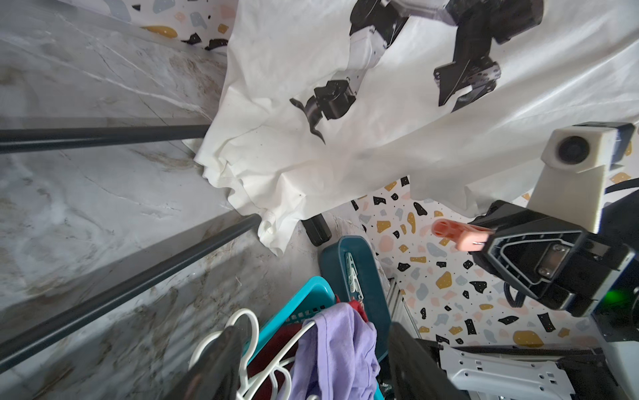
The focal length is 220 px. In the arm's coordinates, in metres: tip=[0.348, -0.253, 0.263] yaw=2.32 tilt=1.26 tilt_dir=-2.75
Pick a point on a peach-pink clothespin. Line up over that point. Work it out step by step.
Peach-pink clothespin: at (467, 235)
Spot straight below the gripper: (139, 363)
Gap right in the picture ≈ 0.102 m
Gap up in the picture ≈ 0.066 m
Picture right, in the arm's axes = (cos(yaw), sin(yaw)) = (cos(2.32), sin(2.32)) = (-0.681, 0.732)
Picture up, in the arm's axes = (-sin(yaw), cos(yaw)) = (-0.732, -0.681)
Move = gap right × picture right + gap up × picture up = 0.102 × (-0.681, 0.732) + 0.066 × (-0.732, -0.681) = (-0.118, 0.030) m
New position = tip + move = (0.348, -0.253) + (-0.118, 0.030) = (0.230, -0.223) m
Distance to move = √((-0.118)² + 0.030²) = 0.122 m
Lined up before the move (within 0.02 m)? 0.122 ≥ 0.02, so no
